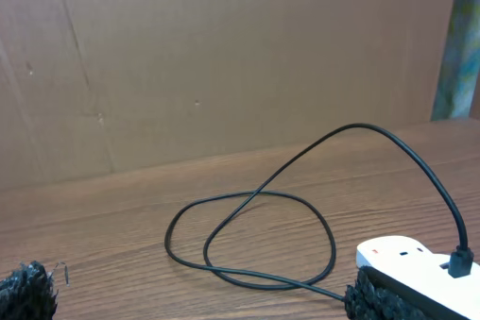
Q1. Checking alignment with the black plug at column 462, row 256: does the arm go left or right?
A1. Right

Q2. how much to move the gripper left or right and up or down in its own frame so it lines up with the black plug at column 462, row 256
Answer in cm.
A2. 13 cm to the right, 3 cm down

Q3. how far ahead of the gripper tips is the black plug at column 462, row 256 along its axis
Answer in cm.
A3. 5 cm

